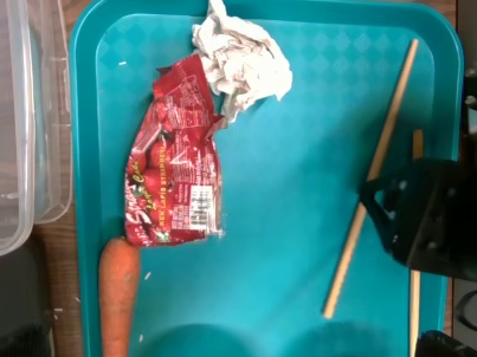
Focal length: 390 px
In the gripper's forward direction, the gap from the tips to the snack wrapper at [173, 177] measures 19.1 centimeters.
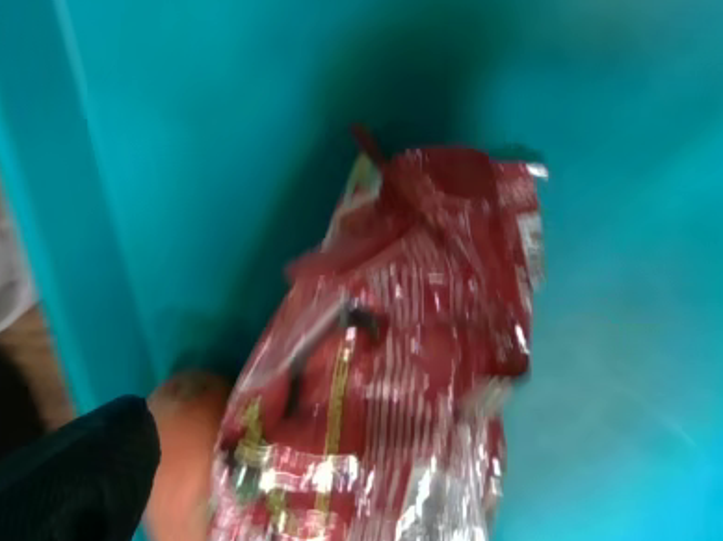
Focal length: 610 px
In the gripper's forward direction, the gap from the tips to the wrapper at [359, 458] measures 3.1 centimeters.
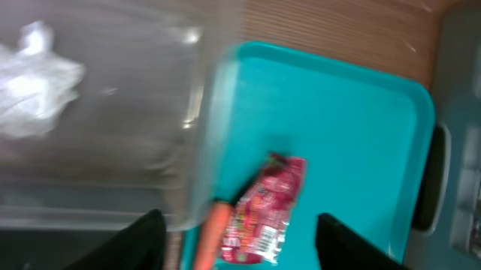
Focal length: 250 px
In the gripper's forward direction, the gap from the tips to the teal tray at [308, 106] measures 21.1 centimeters.
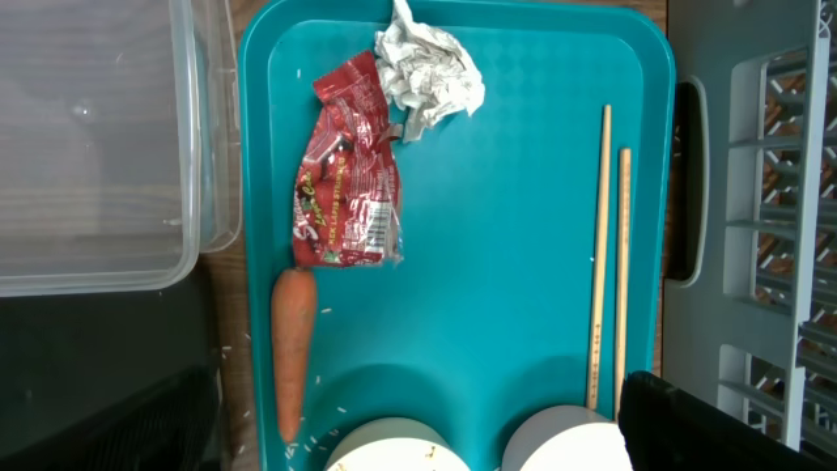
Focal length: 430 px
In the gripper's forward direction, the gap from the tips to the carrot at [294, 289] measures 16.3 centimeters.
